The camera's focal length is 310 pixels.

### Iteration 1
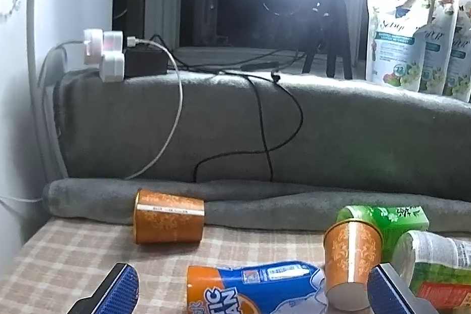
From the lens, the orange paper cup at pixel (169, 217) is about 35.5 cm away.
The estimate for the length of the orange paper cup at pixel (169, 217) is 8.5 cm.

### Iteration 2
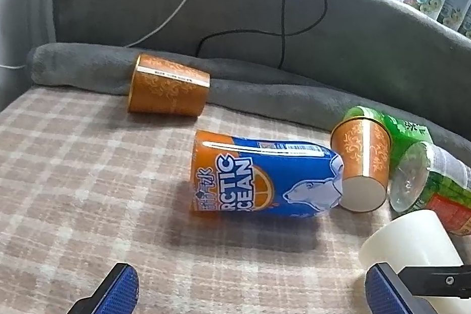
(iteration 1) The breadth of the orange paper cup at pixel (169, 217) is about 6.0 cm.
